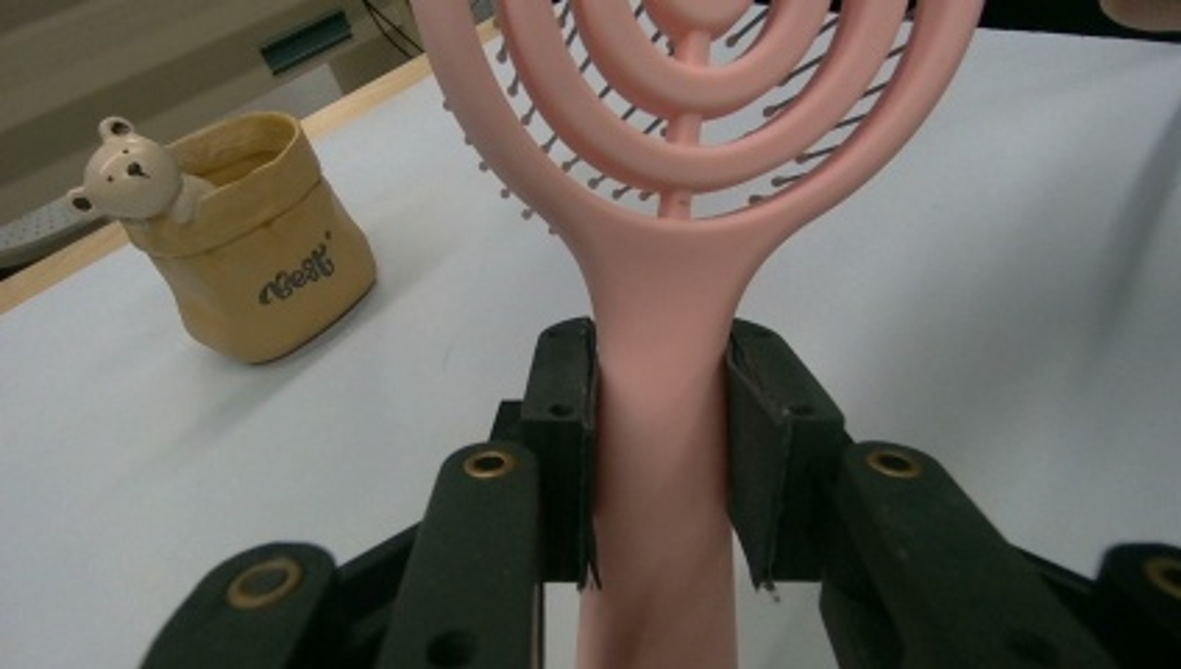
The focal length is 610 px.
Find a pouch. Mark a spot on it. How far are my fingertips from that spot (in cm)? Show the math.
Where the fingertips would meet: pixel (642, 374), depth ≈ 11.4 cm
Pouch: pixel (260, 235), depth ≈ 23.3 cm
Forward = object depth − fingertip depth = 23.3 − 11.4 = 11.9 cm
Right of the fingertips ≈ -13.8 cm
Down from the fingertips ≈ -4.6 cm
Total distance = √(forward² + right² + down²) = √(11.9² + (-13.8)² + (-4.6)²) = 18.8 cm
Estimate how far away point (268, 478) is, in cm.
22.2
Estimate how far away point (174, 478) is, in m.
0.230
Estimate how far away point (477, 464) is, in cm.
7.4
